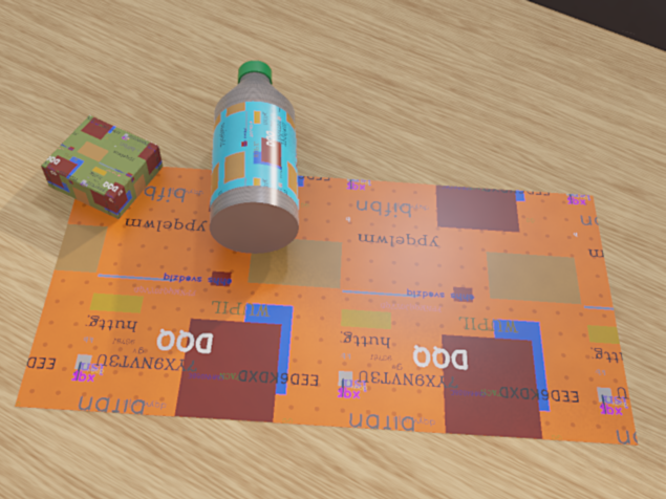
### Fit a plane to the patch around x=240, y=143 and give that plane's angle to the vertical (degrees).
73 deg

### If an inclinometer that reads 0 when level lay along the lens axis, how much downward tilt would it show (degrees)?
56 deg

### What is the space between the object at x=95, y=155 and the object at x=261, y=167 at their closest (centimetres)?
4.5 cm

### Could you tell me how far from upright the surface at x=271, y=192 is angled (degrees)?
67 deg

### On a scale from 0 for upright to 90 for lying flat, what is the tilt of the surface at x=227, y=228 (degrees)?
0 deg

